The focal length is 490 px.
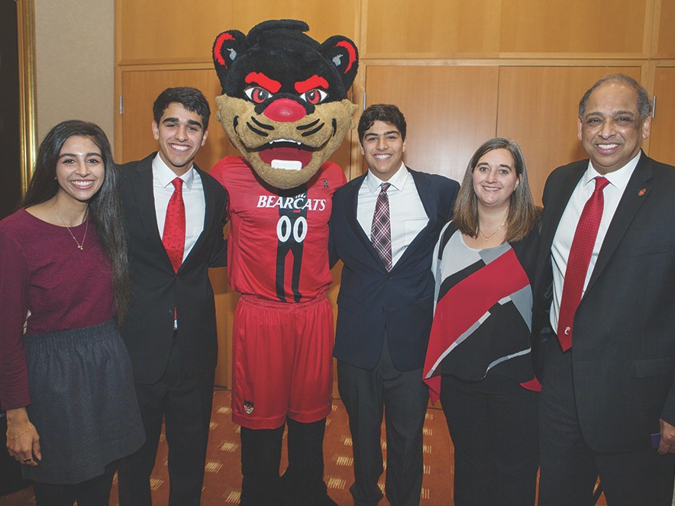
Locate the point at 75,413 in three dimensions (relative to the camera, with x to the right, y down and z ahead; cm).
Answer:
(-81, 50, 156)

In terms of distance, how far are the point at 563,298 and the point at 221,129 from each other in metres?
2.98

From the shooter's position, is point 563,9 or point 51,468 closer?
point 51,468

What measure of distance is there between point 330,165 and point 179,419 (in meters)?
1.32

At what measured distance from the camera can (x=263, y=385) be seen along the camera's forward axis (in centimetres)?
212

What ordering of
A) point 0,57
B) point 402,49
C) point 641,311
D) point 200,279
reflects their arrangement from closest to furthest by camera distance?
point 641,311 < point 200,279 < point 0,57 < point 402,49

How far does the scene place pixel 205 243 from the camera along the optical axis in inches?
80.0

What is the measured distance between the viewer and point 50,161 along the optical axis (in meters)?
1.58

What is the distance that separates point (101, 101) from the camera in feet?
12.6

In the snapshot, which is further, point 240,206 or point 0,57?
point 0,57

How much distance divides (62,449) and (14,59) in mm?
2512

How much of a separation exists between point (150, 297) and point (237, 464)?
4.55ft

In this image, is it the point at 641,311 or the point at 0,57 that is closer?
the point at 641,311

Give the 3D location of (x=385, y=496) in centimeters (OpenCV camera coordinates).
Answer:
(24, 118, 237)

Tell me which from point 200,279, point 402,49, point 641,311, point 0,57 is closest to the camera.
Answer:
point 641,311

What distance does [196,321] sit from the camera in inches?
79.5

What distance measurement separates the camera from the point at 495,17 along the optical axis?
3.37m

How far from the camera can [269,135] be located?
1.95m

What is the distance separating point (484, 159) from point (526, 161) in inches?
73.1

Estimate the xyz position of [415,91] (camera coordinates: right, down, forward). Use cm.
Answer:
(57, -117, 355)

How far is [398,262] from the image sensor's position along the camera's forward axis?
6.92 ft

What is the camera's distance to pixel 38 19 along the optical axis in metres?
3.20

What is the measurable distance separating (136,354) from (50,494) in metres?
0.51
